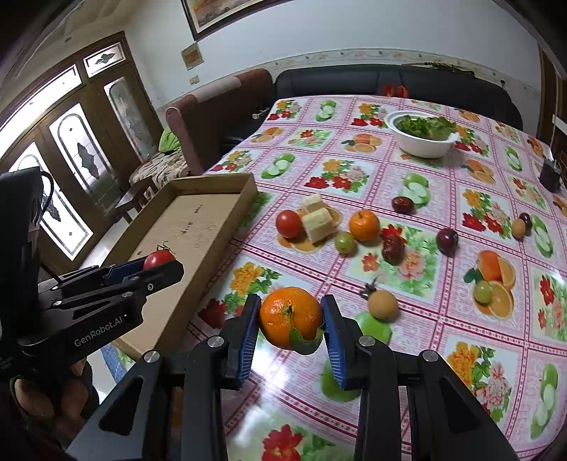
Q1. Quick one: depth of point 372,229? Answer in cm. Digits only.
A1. 23

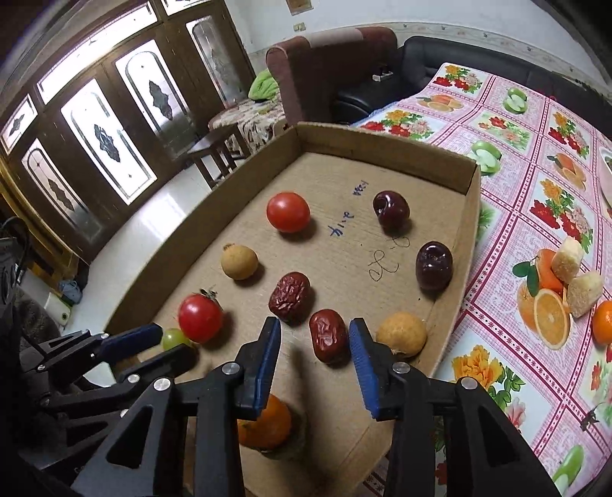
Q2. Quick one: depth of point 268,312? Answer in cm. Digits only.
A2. 16

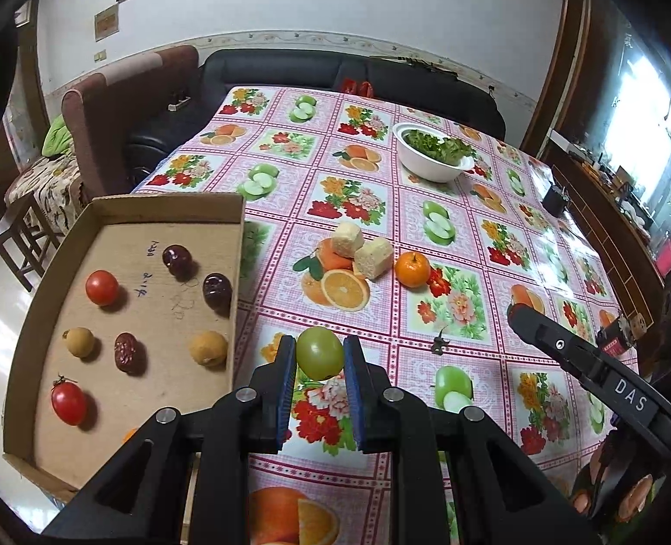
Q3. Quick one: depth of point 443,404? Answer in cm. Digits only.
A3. 19

